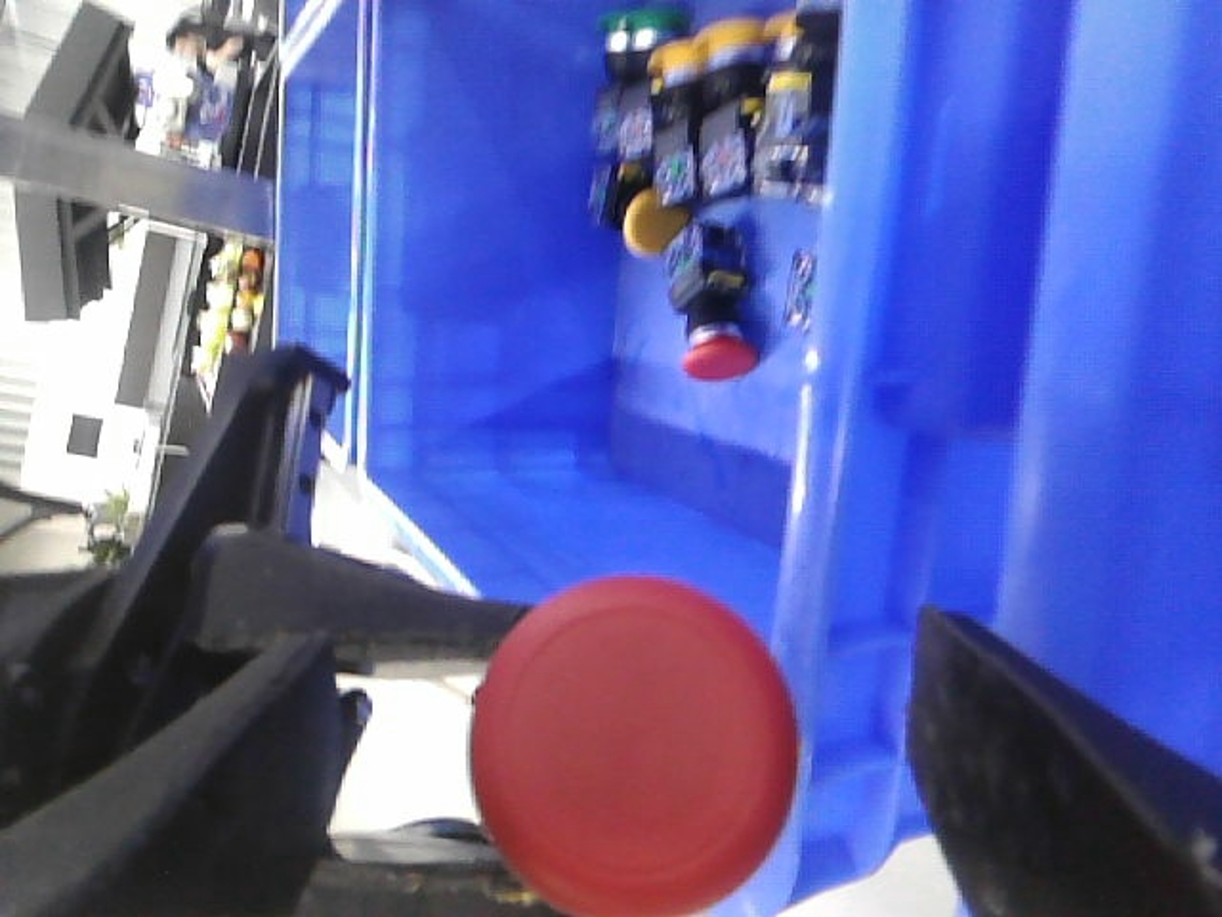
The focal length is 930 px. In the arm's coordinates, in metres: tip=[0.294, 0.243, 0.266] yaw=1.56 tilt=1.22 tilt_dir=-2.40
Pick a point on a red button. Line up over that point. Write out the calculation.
Red button: pixel (634, 734)
Where the gripper would land: (624, 692)
Error right in the picture ~ 0.005 m
Error up in the picture ~ -0.006 m
Picture right, in the arm's axes = (cos(yaw), sin(yaw)) = (cos(1.56), sin(1.56)) = (0.011, 1.000)
Picture up, in the arm's axes = (-sin(yaw), cos(yaw)) = (-1.000, 0.011)
Move = error right * picture right + error up * picture up = 0.005 * (0.011, 1.000) + (-0.006) * (-1.000, 0.011) = (0.006, 0.005) m
Goal = tip + move = (0.294, 0.243) + (0.006, 0.005) = (0.300, 0.248) m
Distance to move = sqrt(0.006**2 + 0.005**2) = 0.008 m
Lined up before the move (within 0.02 m)? 0.008 < 0.02, so yes
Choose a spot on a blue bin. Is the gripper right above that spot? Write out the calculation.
Blue bin: pixel (846, 472)
Where the gripper would land: (624, 692)
Error right in the picture ~ -0.013 m, ignoring height (the point only appears right of the landing spot because of the viewpoint)
Error up in the picture ~ 0.042 m
Picture right, in the arm's axes = (cos(yaw), sin(yaw)) = (cos(1.56), sin(1.56)) = (0.011, 1.000)
Picture up, in the arm's axes = (-sin(yaw), cos(yaw)) = (-1.000, 0.011)
Move = error right * picture right + error up * picture up = -0.013 * (0.011, 1.000) + 0.042 * (-1.000, 0.011) = (-0.042, -0.013) m
Goal = tip + move = (0.294, 0.243) + (-0.042, -0.013) = (0.252, 0.230) m
Distance to move = sqrt((-0.042)**2 + (-0.013)**2) = 0.044 m
Lined up (within 0.02 m)? 0.044 >= 0.02, so no
